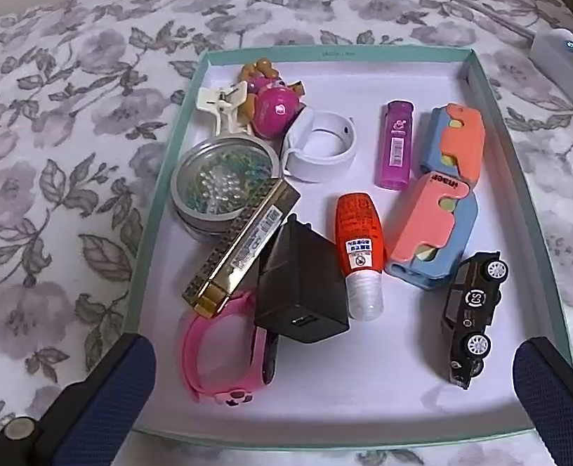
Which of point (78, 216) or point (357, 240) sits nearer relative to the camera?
point (357, 240)

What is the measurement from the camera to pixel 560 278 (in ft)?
0.764

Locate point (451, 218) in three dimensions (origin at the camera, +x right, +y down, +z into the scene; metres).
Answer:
(0.096, -0.008, 0.240)

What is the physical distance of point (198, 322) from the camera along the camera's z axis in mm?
233

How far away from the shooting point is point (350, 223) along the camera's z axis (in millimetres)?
245

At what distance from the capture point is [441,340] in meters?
0.222

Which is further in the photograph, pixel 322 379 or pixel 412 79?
pixel 412 79

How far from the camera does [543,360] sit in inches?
3.36

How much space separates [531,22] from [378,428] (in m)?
0.456

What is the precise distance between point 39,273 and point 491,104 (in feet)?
1.162

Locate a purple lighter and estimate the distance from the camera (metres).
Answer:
(395,145), 0.287 metres

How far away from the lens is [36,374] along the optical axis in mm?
235

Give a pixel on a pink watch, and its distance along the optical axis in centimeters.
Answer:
[222, 359], 23.0 centimeters

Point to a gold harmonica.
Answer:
(243,250)

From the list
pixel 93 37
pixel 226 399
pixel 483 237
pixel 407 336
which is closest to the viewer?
pixel 226 399

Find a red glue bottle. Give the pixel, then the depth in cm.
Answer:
(360, 254), 23.4 cm

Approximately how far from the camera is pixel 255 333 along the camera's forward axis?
8.56 inches

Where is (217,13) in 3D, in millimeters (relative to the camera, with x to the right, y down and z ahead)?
(-83, -244, 438)

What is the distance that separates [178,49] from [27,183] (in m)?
0.198

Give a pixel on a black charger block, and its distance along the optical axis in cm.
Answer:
(300, 289), 19.9 cm

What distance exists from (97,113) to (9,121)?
0.399ft

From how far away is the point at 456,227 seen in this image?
23.8 cm

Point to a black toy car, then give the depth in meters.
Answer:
[472,310], 0.198 meters
